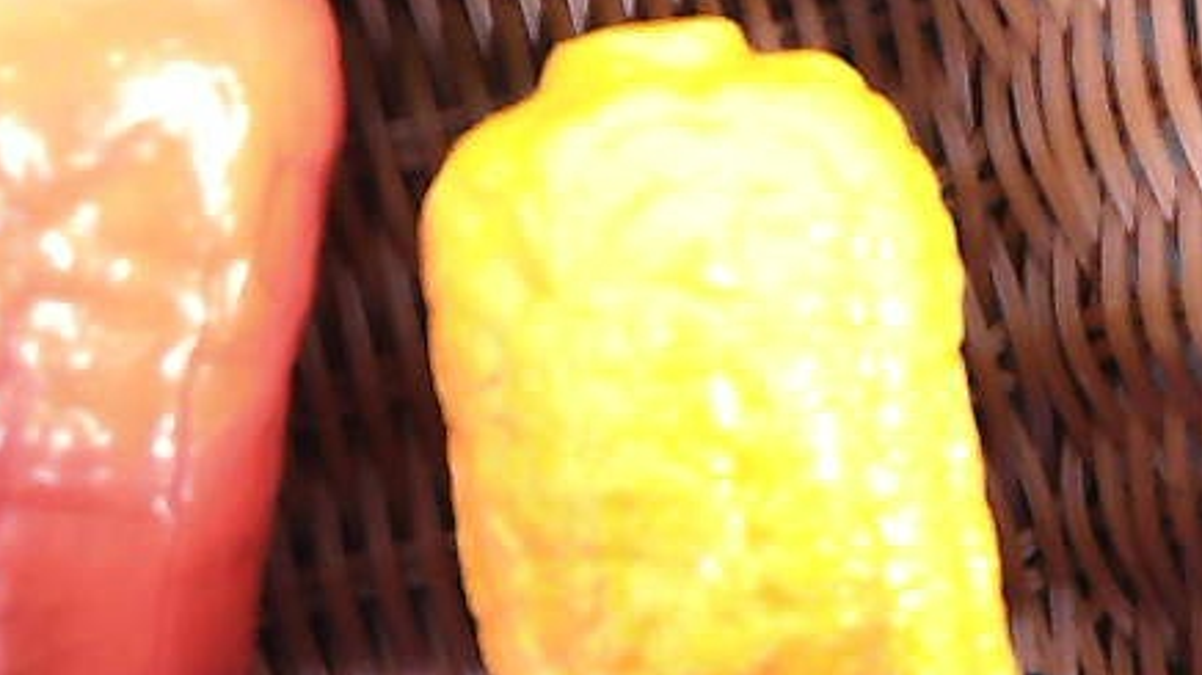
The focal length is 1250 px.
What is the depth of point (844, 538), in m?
0.089
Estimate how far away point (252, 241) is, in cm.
10.5
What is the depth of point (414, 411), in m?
0.144
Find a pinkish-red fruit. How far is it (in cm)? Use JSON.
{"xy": [51, 439], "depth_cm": 10.3}
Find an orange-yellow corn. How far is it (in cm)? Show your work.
Location: (740, 549)
Opposite edges: (473, 607), (993, 526)
Size in pixels = √((993 − 473)² + (607 − 526)²) = 526 px
Real size ≈ 4.0 cm
Depth = focal length × real size ÷ size in pixels = 1250 × 4.0 ÷ 526 = 9.5 cm
